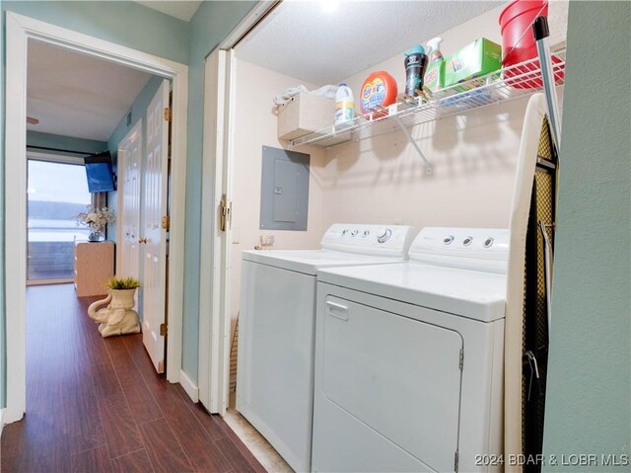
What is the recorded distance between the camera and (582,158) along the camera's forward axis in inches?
20.1

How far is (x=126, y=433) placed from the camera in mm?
1638

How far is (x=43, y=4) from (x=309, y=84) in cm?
164

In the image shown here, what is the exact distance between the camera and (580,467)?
51 cm

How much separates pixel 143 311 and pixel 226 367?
1.54m

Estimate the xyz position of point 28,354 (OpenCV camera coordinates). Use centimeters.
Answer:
(-220, 90, 247)

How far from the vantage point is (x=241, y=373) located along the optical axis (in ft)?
5.89

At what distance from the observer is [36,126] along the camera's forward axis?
4754 mm

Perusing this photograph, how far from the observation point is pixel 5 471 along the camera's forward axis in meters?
1.35

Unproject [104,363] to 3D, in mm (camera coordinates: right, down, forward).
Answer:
(-1573, 946, 2404)

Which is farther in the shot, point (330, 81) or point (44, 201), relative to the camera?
point (44, 201)

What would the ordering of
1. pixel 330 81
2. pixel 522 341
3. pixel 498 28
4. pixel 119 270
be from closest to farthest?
pixel 522 341, pixel 498 28, pixel 330 81, pixel 119 270

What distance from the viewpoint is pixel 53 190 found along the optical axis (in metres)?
5.46

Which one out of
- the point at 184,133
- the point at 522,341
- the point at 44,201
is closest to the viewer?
the point at 522,341

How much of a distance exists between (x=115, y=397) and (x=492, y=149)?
2.53 meters

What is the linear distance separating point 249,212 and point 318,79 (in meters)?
1.18

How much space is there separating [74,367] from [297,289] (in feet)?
6.64

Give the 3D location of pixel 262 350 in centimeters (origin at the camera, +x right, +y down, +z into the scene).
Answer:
(-26, 57, 161)

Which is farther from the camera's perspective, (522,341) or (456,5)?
(456,5)

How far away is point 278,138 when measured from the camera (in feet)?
7.93

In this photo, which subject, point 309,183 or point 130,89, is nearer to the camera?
point 309,183

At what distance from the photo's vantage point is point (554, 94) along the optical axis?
2.43ft

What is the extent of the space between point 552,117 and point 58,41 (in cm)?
229
